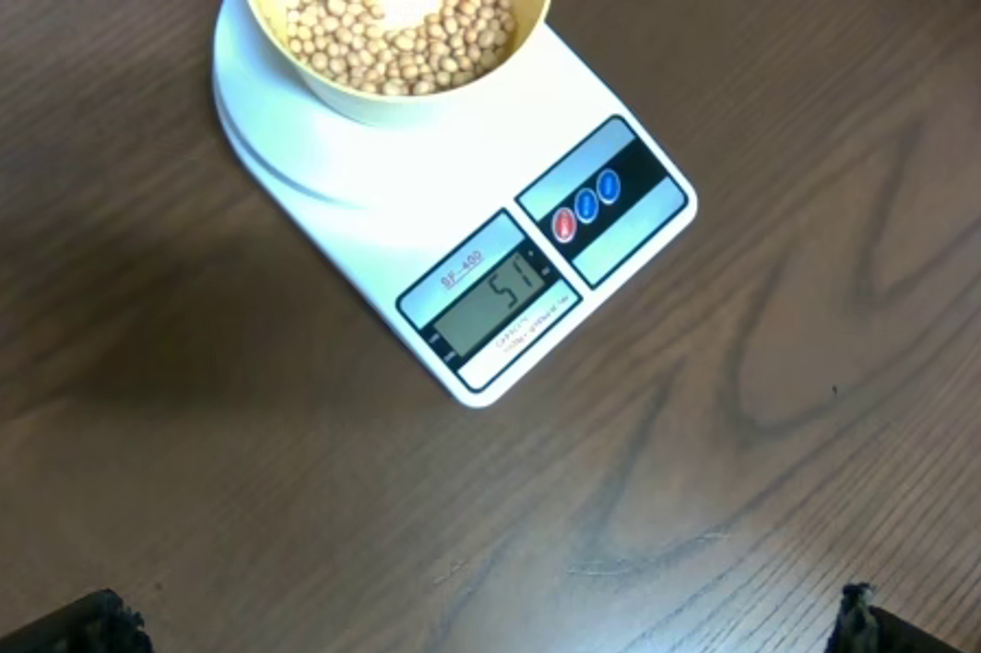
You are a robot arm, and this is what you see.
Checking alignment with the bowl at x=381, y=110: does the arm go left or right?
Left, I think.
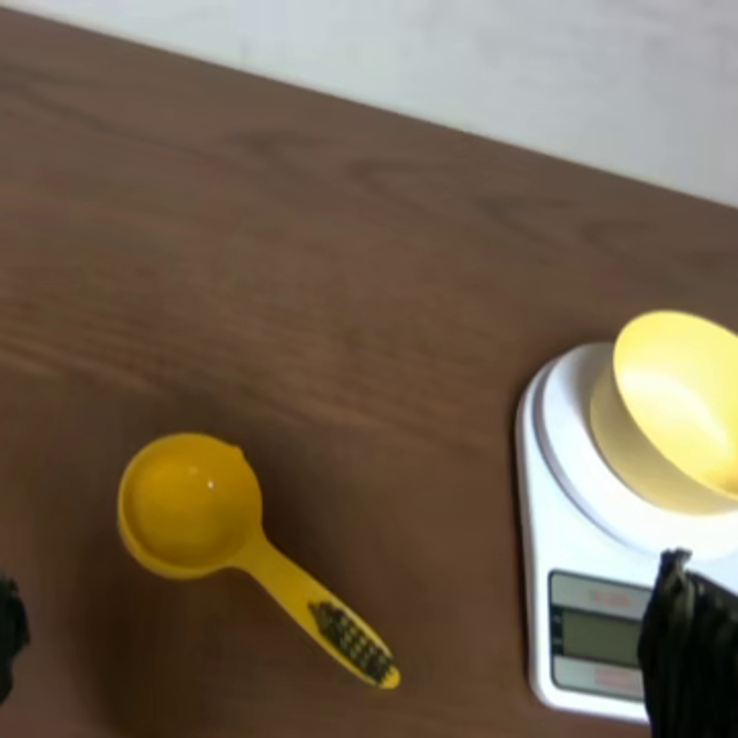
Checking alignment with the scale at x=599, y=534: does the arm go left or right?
Right, I think.
